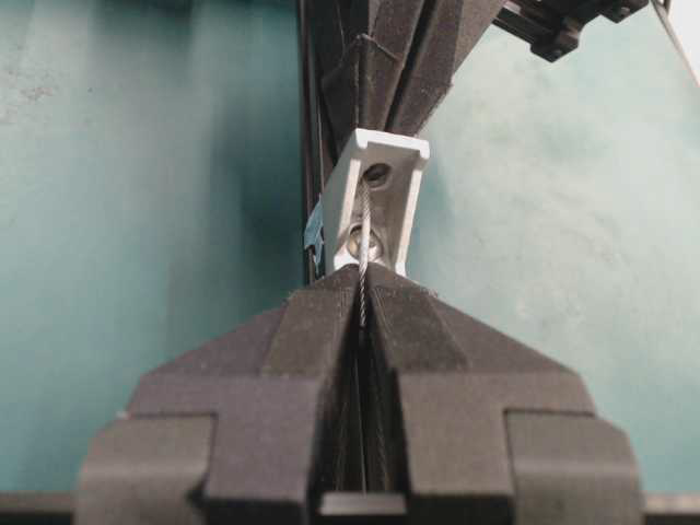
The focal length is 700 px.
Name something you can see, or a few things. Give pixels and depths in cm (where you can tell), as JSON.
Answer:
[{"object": "thin grey wire", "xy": [364, 224]}, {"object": "bracket", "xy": [384, 153], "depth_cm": 16.5}]

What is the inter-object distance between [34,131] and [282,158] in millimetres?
78

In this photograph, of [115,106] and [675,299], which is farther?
[675,299]

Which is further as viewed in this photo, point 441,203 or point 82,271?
point 441,203

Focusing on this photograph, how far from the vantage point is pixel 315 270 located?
183 mm

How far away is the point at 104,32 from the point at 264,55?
5.7 centimetres

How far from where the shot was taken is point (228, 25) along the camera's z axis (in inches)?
10.39

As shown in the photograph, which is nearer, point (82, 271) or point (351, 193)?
point (351, 193)

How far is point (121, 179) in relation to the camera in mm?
212

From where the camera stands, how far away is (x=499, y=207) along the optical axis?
0.845ft

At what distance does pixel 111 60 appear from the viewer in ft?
0.775

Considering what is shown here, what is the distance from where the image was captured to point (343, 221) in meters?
0.168

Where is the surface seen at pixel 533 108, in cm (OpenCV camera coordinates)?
(8.3, -6.4, 29.6)

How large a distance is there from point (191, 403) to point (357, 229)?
11.4cm

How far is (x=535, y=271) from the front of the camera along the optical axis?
246 millimetres

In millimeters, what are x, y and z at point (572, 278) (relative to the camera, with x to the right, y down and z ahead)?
(84, 7, 250)

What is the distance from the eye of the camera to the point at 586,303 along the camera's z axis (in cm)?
24.6

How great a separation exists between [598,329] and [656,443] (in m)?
0.119
